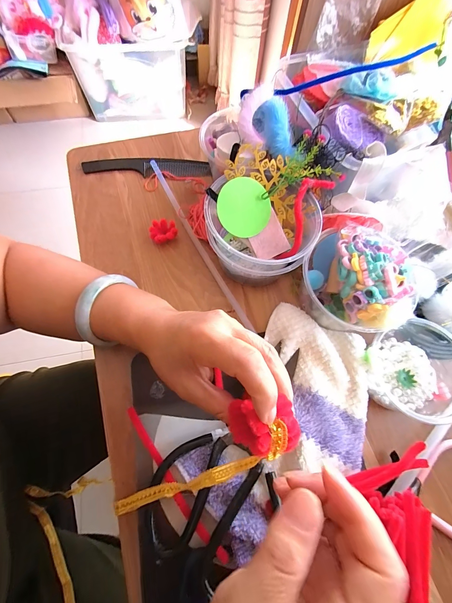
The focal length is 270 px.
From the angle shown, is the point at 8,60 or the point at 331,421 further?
the point at 8,60

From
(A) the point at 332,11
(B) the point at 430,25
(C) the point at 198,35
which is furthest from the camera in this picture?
(C) the point at 198,35

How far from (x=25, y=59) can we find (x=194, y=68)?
2.535ft

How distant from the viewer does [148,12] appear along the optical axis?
1.018 metres

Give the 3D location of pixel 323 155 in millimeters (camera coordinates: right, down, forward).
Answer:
(102, -153, 283)

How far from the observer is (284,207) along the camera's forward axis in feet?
0.942

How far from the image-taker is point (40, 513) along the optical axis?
38.4cm

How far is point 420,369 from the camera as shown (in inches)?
10.76

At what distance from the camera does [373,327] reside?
0.803 ft

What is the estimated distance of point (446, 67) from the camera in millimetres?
351

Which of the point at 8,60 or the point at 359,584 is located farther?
the point at 8,60

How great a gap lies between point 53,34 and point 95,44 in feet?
0.635

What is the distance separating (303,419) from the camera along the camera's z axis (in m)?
0.241

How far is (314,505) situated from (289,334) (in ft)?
0.533

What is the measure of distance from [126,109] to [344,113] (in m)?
1.477

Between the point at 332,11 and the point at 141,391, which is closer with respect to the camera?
the point at 141,391

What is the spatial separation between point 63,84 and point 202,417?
167.0 centimetres

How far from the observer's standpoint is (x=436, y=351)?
11.62 inches

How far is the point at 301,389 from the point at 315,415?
0.025m

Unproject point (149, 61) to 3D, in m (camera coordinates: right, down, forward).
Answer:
(-0.337, -1.051, 1.185)

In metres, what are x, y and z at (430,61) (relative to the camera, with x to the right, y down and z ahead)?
(0.260, -0.304, 0.343)

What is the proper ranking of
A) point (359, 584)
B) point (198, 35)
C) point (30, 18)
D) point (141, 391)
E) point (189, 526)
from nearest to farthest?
point (359, 584), point (189, 526), point (141, 391), point (30, 18), point (198, 35)

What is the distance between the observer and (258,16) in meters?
0.971
